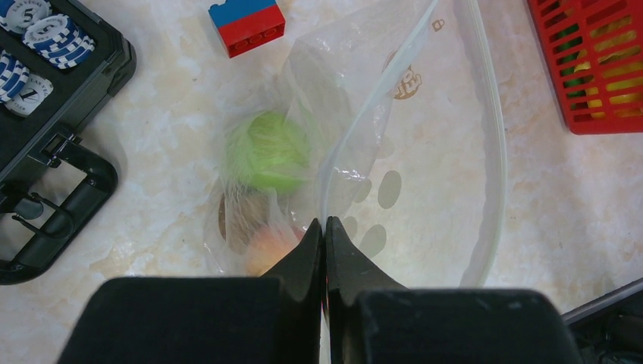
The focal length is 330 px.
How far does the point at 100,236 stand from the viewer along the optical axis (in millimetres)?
317

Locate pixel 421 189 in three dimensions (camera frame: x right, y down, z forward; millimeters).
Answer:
(110, 8, 380)

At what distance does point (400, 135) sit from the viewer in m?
0.376

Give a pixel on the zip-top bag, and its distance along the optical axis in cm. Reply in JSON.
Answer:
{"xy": [424, 174], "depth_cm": 38.1}

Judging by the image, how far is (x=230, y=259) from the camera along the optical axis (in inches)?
13.05

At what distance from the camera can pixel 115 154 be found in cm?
32.0

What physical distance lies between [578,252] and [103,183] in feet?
1.811

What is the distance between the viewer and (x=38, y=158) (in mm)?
264

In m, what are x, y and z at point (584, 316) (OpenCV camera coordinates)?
(0.330, 0.172, 0.414)

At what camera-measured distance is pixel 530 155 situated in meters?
0.408

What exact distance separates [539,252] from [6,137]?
55.9cm

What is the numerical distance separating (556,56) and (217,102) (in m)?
0.395

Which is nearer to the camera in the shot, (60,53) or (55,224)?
(60,53)

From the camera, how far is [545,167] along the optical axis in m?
0.411

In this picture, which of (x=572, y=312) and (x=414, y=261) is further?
(x=572, y=312)

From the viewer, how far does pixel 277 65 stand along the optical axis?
351mm

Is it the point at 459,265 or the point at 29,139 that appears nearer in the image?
the point at 29,139

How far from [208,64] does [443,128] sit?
27.1cm
